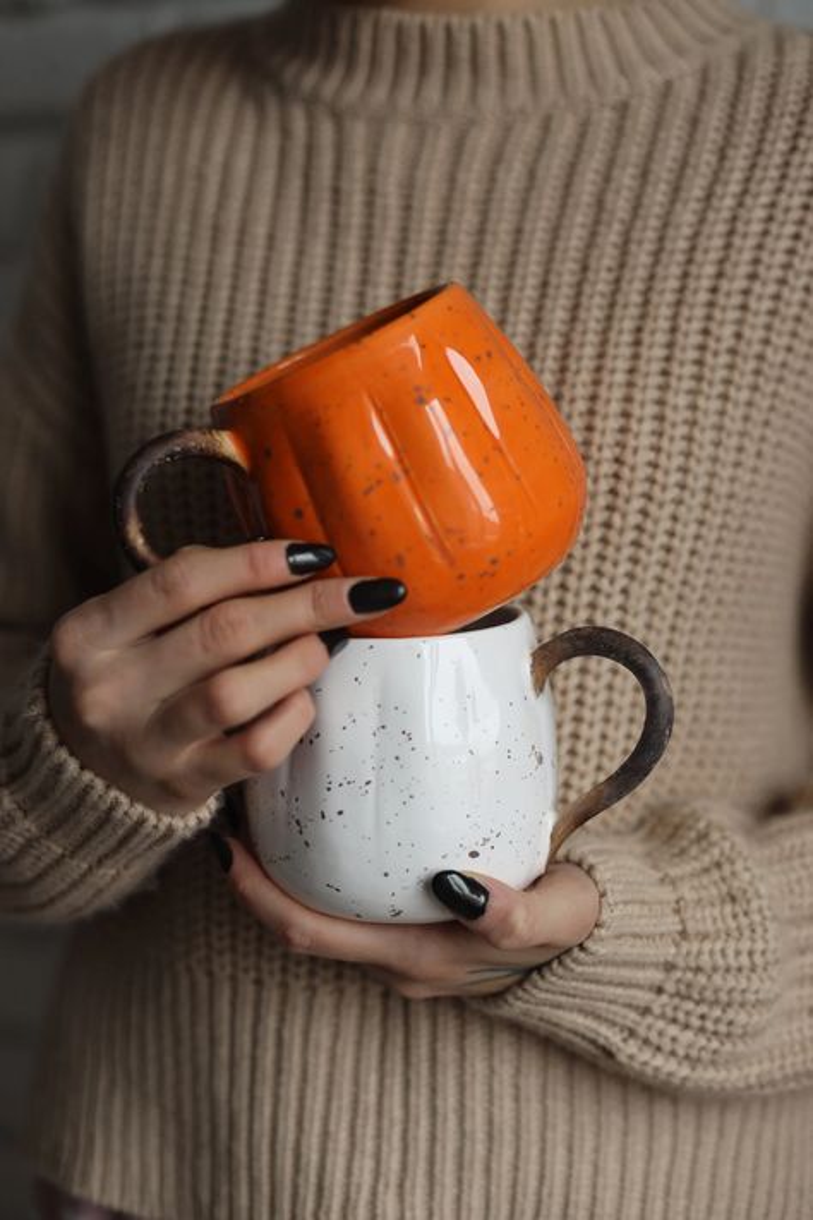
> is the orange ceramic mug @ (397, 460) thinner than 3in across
No.
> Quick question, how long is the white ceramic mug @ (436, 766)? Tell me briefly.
The longest measurement of the white ceramic mug @ (436, 766) is around 5.2in.
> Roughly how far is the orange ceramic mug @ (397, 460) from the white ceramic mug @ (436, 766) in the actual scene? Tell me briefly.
Between the orange ceramic mug @ (397, 460) and the white ceramic mug @ (436, 766), the distance is 3.7in.
